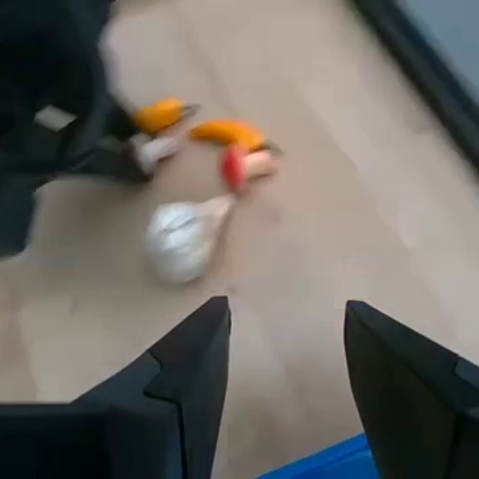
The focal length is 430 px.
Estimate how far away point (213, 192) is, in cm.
28.5
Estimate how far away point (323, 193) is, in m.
0.275
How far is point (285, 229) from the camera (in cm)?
27.1
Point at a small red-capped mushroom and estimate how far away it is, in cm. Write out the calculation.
Location: (246, 165)
Edge pixels: (223, 175), (267, 150)
Apparent size = √((267 − 223)² + (175 − 150)²) = 51 px
Real size ≈ 3.3 cm
Distance = focal length × real size / apparent size = 430 × 3.3 / 51 = 27.8 cm
